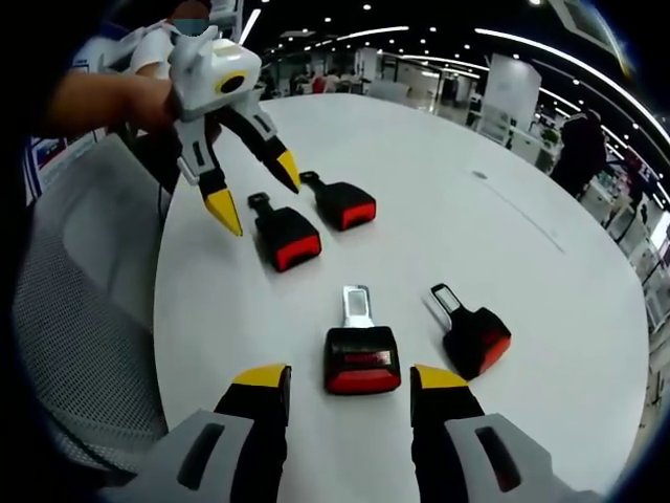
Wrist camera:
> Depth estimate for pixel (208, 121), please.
16.8 centimeters
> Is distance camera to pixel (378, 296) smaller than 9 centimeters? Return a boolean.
False
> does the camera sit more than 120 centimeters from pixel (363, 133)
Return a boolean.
False
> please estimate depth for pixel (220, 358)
14.9 centimeters
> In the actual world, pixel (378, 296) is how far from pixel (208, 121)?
25.0 centimeters
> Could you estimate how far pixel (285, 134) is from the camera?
52.9 centimeters
